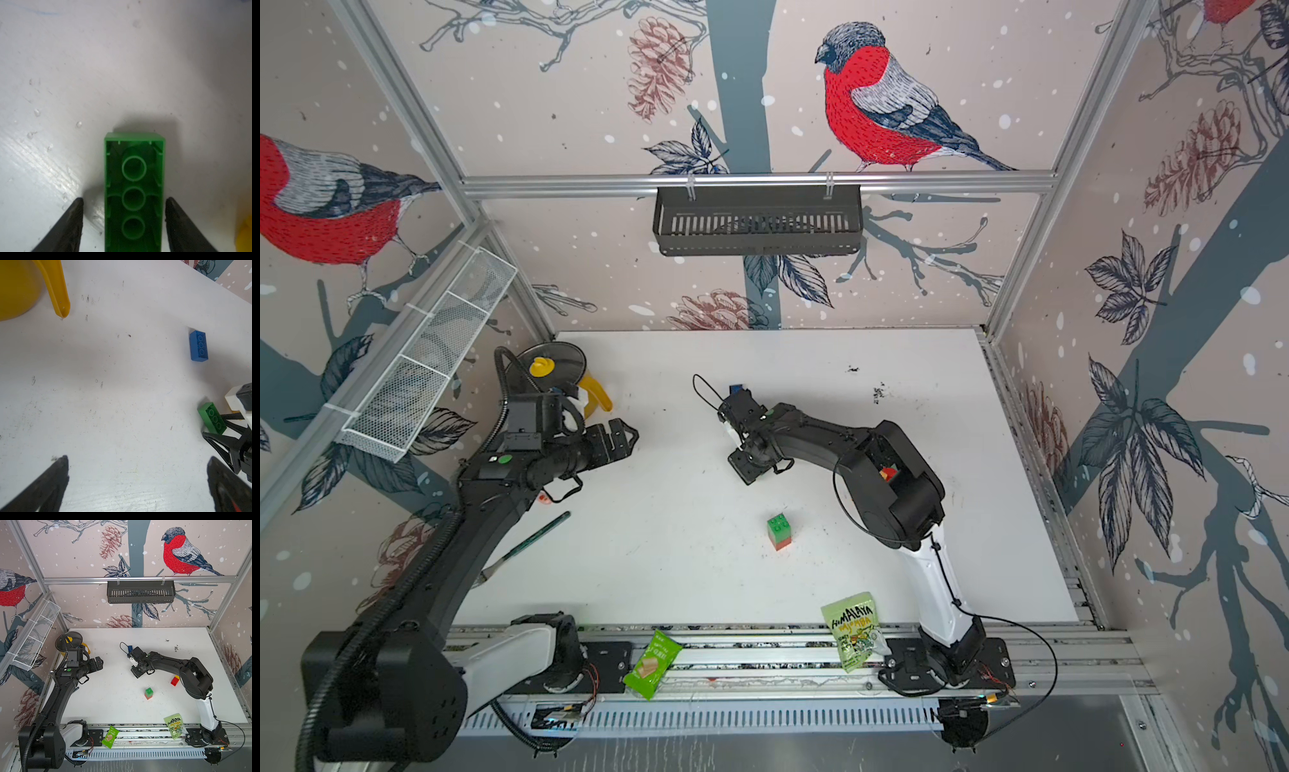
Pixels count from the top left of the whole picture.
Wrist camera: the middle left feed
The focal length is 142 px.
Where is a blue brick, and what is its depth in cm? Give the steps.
Pixel: (199, 346)
Edges: (196, 330), (199, 361)
Size in pixels = sqrt((199 - 196)^2 + (361 - 330)^2) = 31 px
True size: about 7.1 cm
Depth = focal length * true size / size in pixels = 142 * 7.1 / 31 = 32.5 cm
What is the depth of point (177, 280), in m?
0.37
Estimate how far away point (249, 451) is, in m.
0.23
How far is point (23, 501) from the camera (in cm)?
6.1
